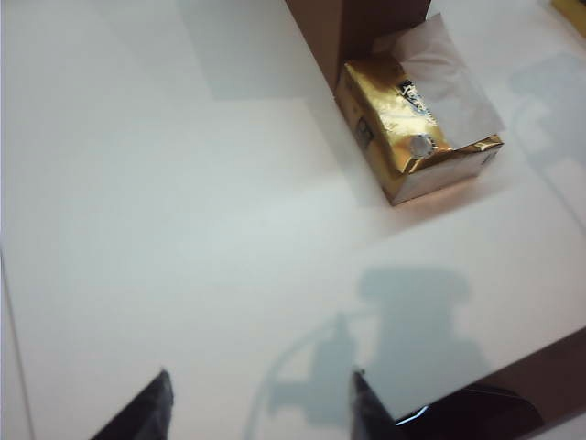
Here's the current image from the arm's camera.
Which way is the tissue pack at <412, 128> from the gripper, left or right?
right
Is the box at <352, 27> located on the left relative to the gripper in this image? True or false?
false
Is the tissue pack at <412, 128> beyond where the jaws end up after a 5 in advance along their pointing direction? True or false?
true
In the gripper's camera frame: up or down to point at the box at <352, 27>?
up
What's the approach distance from the fingertips to the box at <352, 27>, in inches? Round it. Just the number.
13
